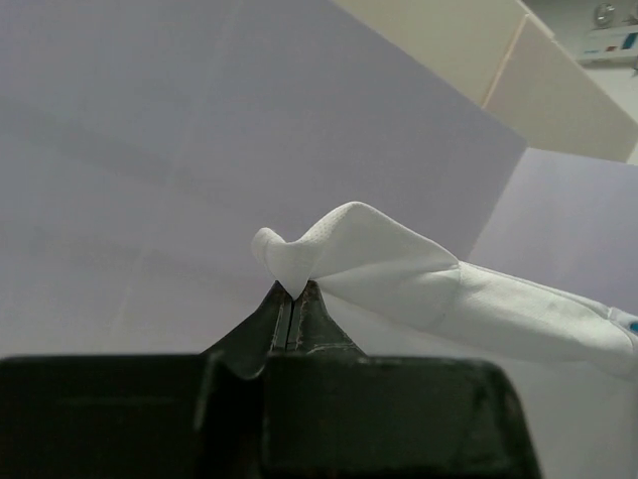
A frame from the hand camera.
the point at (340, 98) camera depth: 24.1 in
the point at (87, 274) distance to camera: 21.0 in
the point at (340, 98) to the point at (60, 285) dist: 19.0 in
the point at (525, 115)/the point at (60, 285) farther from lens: The point at (525, 115)
